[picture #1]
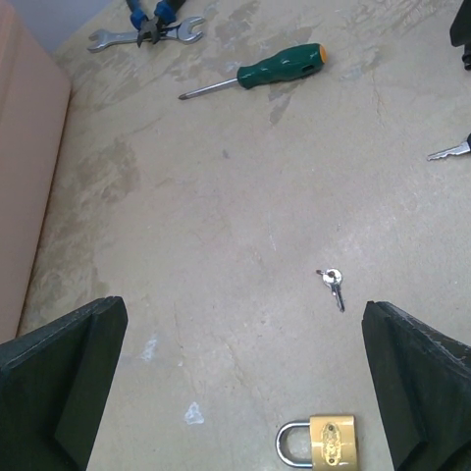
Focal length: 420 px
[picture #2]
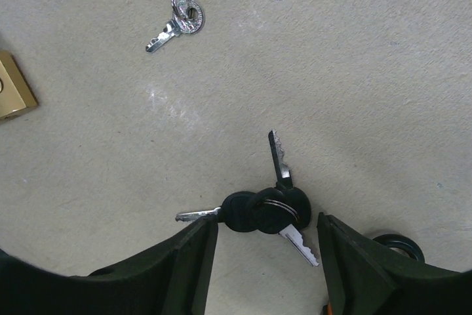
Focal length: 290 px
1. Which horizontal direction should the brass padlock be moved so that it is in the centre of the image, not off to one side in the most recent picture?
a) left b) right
b
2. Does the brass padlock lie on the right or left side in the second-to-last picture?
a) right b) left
a
